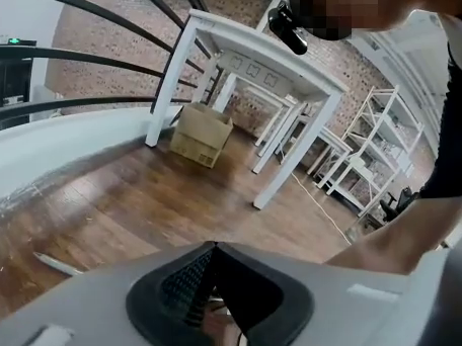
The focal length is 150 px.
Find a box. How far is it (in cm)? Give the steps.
Pixel: (203, 132)
Edge pixels: (177, 123), (224, 145)
Apparent span = sqrt((224 - 177)^2 + (145 - 123)^2) = 52 px
True span ≈ 28.5 cm
Distance from the camera = focal length * true span / apparent span = 150 * 28.5 / 52 = 82.2 cm
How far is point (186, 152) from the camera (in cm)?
88.7
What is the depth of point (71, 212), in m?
0.362
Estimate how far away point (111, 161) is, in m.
0.628
